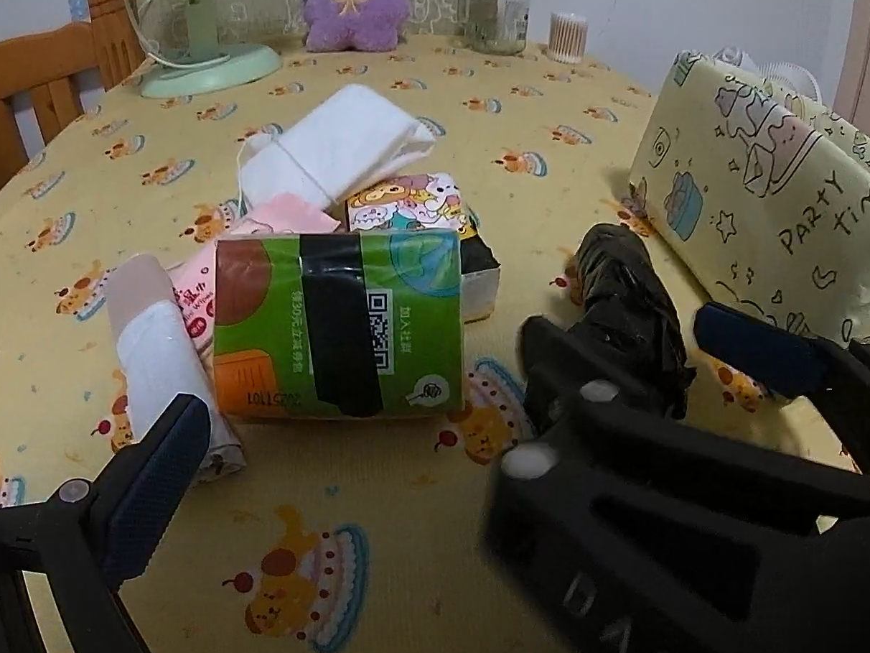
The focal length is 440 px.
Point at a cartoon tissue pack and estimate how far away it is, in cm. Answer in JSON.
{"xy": [412, 205], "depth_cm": 18.4}
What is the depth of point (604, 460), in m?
0.067
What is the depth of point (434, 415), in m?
0.124
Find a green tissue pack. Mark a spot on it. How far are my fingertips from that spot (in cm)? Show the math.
Where the fingertips would meet: at (379, 391), depth ~ 13.1 cm
Green tissue pack: at (340, 327), depth ~ 12.0 cm
Ahead = object depth - fingertip depth = 12.0 - 13.1 = -1.1 cm
Right of the fingertips ~ -1.1 cm
Down from the fingertips ~ -2.1 cm
Total distance = sqrt(ahead**2 + right**2 + down**2) = sqrt((-1.1)**2 + (-1.1)**2 + (-2.1)**2) = 2.6 cm
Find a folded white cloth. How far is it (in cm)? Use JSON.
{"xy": [333, 147], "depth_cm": 19.8}
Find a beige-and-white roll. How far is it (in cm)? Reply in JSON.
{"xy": [153, 341], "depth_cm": 13.3}
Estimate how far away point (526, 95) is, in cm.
38.7
